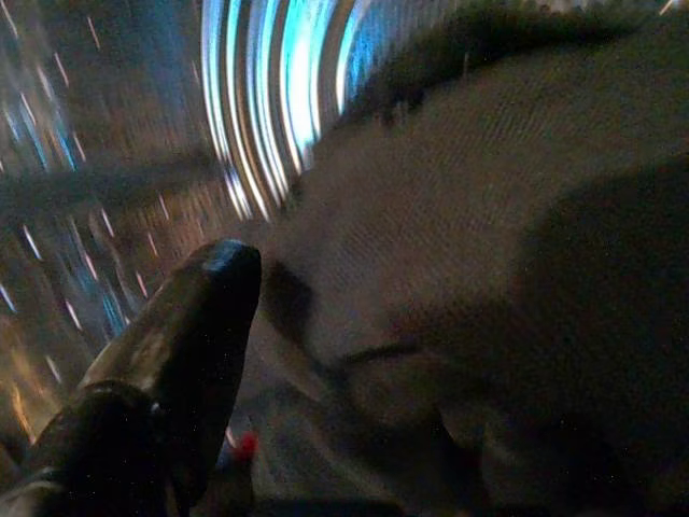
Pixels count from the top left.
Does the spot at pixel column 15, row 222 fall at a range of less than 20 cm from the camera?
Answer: nope
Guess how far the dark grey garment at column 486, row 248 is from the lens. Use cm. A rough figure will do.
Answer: 6
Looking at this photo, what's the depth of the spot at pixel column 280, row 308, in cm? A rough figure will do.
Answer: 10
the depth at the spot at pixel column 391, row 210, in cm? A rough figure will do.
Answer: 8
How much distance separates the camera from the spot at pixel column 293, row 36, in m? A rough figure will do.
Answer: 0.46
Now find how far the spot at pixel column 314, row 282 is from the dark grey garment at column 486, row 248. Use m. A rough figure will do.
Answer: 0.04
